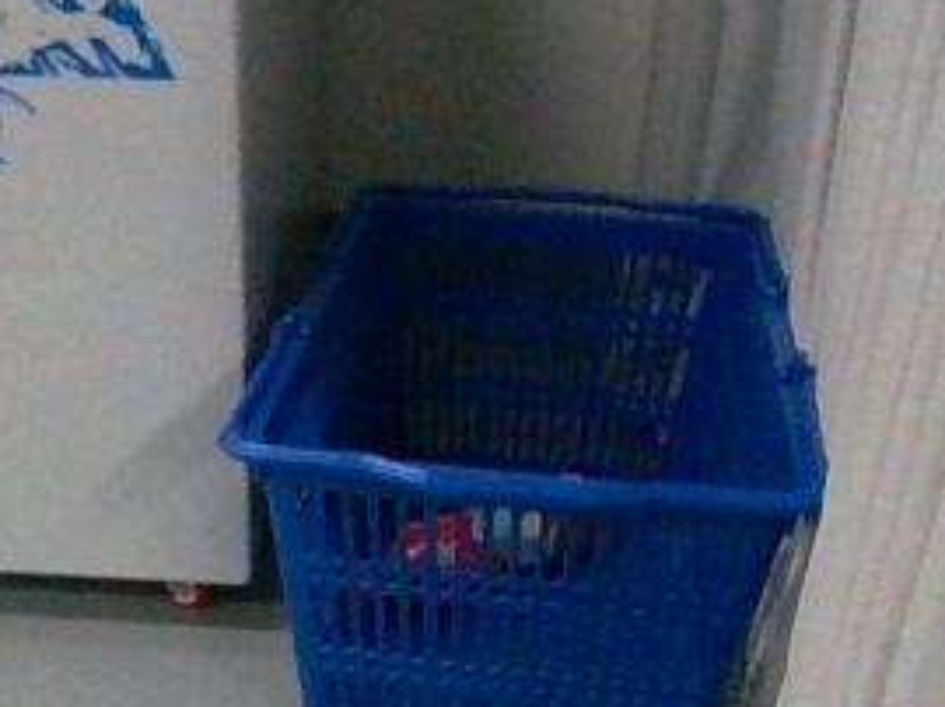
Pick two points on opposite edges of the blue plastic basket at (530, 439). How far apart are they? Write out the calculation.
Real size ≈ 29.9 cm
Edges: (234, 456), (816, 506)
Size in pixels = √((816 − 234)² + (506 − 456)²) = 584 px
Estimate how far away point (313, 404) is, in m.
0.860
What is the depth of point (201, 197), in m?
0.818
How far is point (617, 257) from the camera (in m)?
1.031
